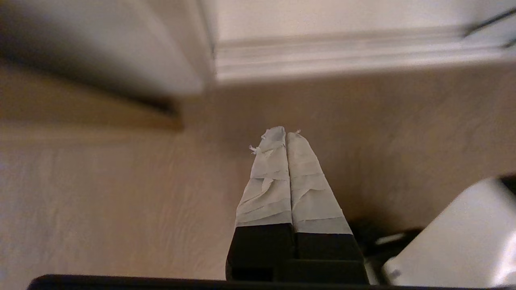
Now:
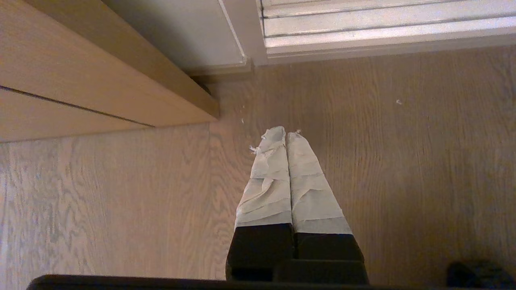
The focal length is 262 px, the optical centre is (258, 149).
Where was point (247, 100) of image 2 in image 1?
[204, 116]
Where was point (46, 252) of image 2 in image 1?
[40, 249]
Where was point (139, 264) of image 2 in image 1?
[125, 250]
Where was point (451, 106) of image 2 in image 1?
[350, 116]
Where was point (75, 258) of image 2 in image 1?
[68, 252]
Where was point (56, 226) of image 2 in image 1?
[45, 228]
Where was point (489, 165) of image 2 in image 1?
[374, 156]
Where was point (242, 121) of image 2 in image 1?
[201, 132]
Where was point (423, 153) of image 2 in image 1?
[333, 150]
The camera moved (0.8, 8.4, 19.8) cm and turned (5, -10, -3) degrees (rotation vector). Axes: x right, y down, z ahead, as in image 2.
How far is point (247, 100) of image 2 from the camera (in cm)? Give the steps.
In image 1: (204, 116)
Lens distortion: small
Corrected for the turn = (204, 116) rotated by (-5, 10, 3) degrees = (252, 138)
Parallax in y = 138 - 100 = 38 px
Pixels from centre = 138 - 149 = -11 px
Depth = (focal length * move down - pixels from centre * move ahead) / parallax = (262 * 8.4 - (-11) * 19.8) / 38 = (2200.8 - (-217.8)) / 38 = 2418.6 / 38 = 63.6 cm
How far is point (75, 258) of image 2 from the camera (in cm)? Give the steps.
In image 1: (68, 252)
Lens distortion: small
Corrected for the turn = (68, 252) rotated by (-5, 10, 3) degrees = (120, 259)
Parallax in x = 120 - 75 = 45 px
Pixels from centre = 120 - 258 = -138 px
Depth = (focal length * move right - pixels from centre * move ahead) / parallax = (262 * 0.8 - (-138) * 19.8) / 45 = (209.6 - (-2732.4)) / 45 = 2942 / 45 = 65.4 cm
